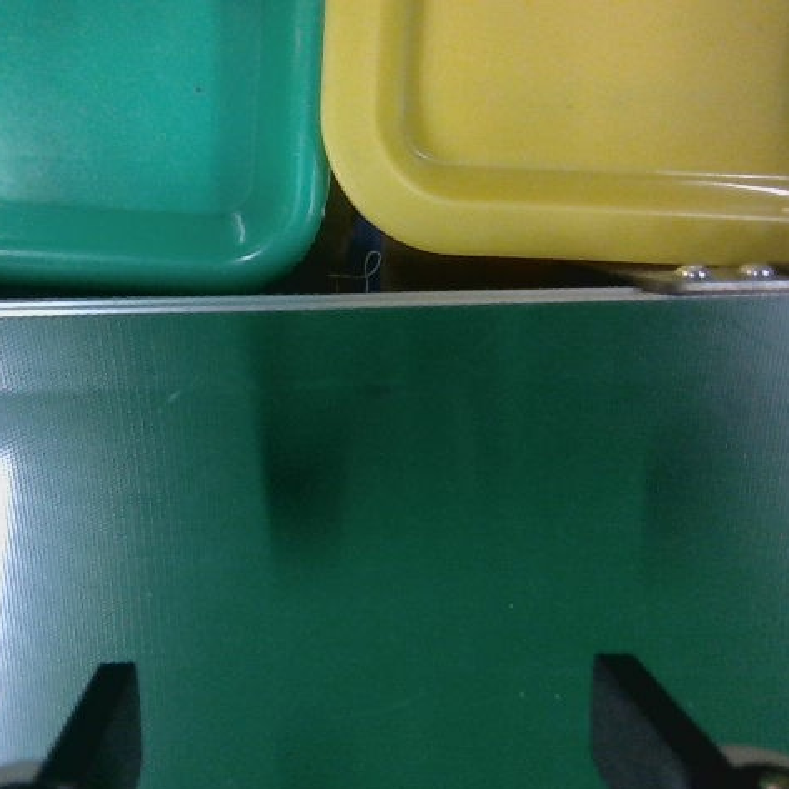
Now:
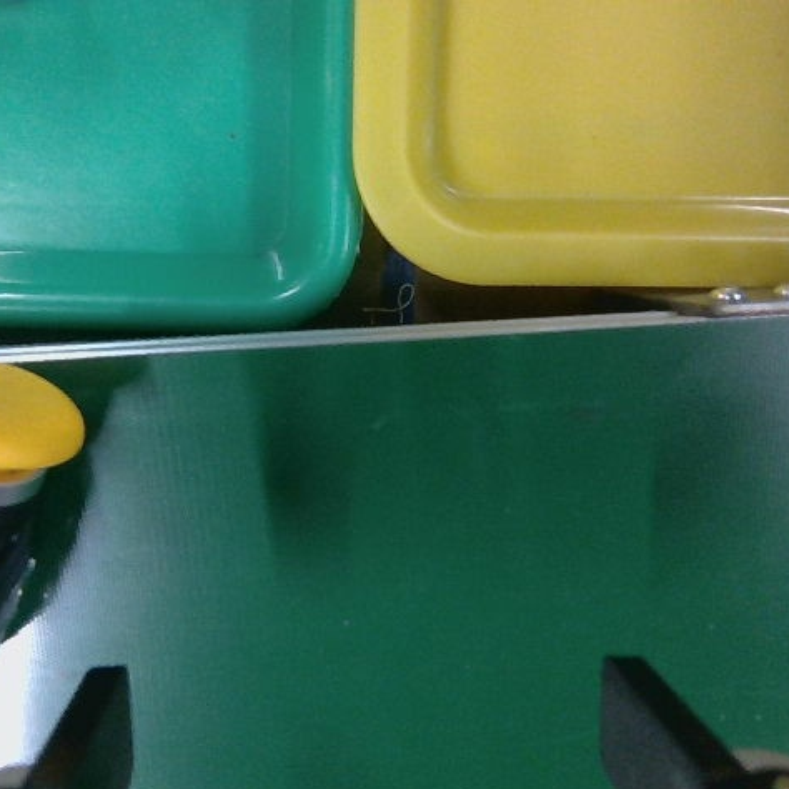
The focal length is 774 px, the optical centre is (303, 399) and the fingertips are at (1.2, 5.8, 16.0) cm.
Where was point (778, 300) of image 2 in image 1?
[742, 279]
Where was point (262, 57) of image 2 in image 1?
[231, 7]
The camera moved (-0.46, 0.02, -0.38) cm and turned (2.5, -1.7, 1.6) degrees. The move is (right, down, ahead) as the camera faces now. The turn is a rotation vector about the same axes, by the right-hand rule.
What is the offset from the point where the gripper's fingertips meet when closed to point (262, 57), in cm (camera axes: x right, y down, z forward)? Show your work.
In image 1: (231, 7)
Lens distortion: small
With the camera's turn undone = (231, 7) rotated by (-2.5, 1.7, -1.6) degrees = (245, 51)
Parallax in x = 245 − 262 = -17 px
Pixels from centre = 245 − 303 = -58 px
Depth = (focal length × move right − pixels from centre × move ahead) / parallax = (774 × (-0.46) − (-58) × (-0.38)) / (-17) = (-356.04 − 22.04) / (-17) = -378.08 / (-17) = 22.2 cm
Right of the camera = (x − centre x) × depth / focal length = (262 − 303) × 22.2 / 774 = -1.2 cm
Down from the camera = (y − centre y) × depth / focal length = (57 − 399) × 22.2 / 774 = -9.8 cm
From the fingertips = (right, down, depth) − fingertips = (-1.2, -9.8, 22.2) − (1.2, 5.8, 16.0) = (-2.4, -15.6, 6.2) cm
Between the fingers? no
